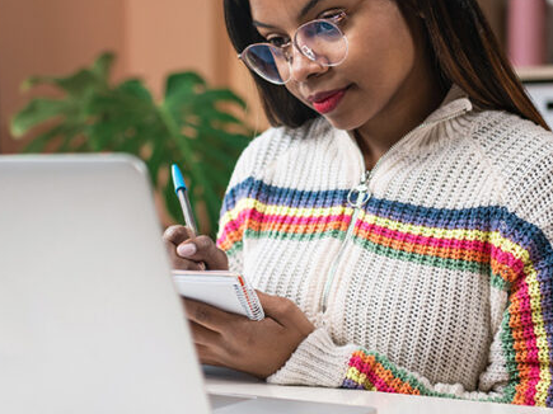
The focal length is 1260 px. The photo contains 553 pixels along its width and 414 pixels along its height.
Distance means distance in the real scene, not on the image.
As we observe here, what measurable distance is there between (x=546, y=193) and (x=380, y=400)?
0.34 m

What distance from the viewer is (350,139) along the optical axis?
5.09 ft

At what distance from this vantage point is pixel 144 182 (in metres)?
0.71

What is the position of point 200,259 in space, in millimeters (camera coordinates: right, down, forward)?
(-79, 55, 1311)

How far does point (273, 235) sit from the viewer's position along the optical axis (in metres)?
1.57

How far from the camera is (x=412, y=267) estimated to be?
4.61 ft

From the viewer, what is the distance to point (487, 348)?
1394mm

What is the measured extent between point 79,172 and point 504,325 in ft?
2.37

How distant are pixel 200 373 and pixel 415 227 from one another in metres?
0.69

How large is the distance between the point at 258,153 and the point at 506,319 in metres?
0.46

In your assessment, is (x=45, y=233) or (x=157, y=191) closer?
(x=45, y=233)

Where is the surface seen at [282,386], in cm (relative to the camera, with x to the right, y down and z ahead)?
(1, 18, 123)

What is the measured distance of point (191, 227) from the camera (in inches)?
53.0

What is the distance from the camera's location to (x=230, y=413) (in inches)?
38.7

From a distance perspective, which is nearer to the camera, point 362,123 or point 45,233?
point 45,233

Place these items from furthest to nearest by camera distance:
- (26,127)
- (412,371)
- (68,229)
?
1. (26,127)
2. (412,371)
3. (68,229)

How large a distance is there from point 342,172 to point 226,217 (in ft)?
0.67

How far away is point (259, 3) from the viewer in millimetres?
1458

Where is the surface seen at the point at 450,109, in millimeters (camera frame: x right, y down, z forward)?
(197, -110, 1464)

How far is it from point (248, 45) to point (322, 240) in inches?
11.0

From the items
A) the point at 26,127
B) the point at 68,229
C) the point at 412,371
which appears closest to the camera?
the point at 68,229

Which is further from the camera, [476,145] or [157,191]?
[157,191]

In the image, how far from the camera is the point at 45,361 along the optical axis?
817 millimetres
